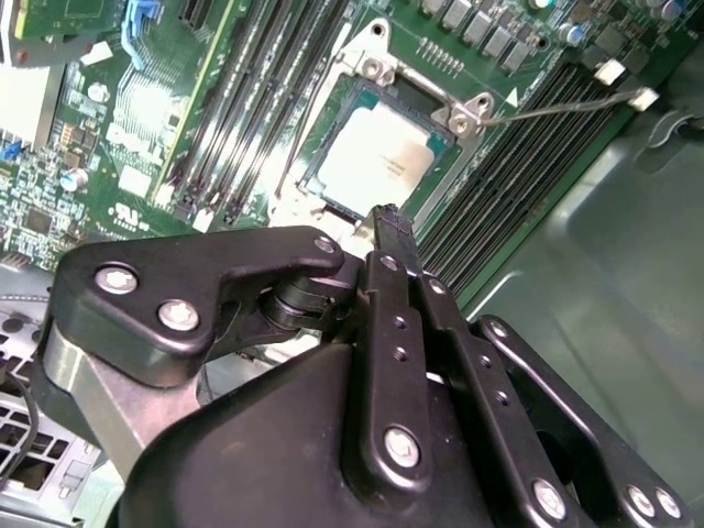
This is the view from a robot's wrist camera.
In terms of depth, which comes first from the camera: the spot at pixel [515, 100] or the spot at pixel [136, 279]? The spot at pixel [136, 279], by the look of it.
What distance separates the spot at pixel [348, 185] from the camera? I'd estimate 20.3cm.
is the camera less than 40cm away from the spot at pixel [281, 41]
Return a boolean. True
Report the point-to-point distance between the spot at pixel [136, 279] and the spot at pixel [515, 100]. It comes to 17.9cm.
